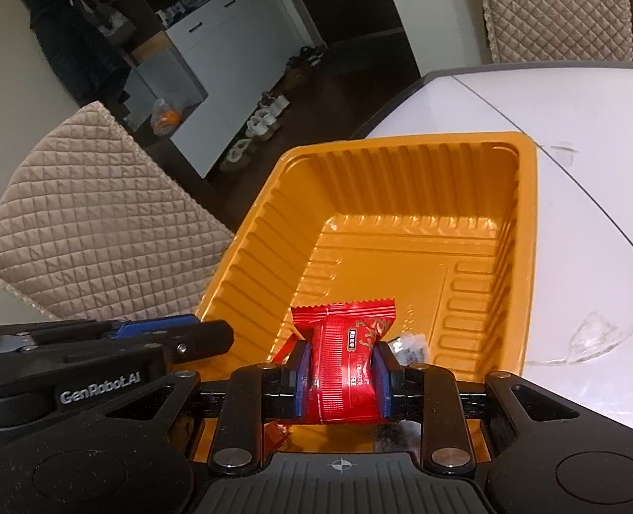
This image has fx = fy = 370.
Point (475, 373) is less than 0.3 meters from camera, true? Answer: yes
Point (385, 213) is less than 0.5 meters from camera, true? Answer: yes
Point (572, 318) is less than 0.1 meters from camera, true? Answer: no
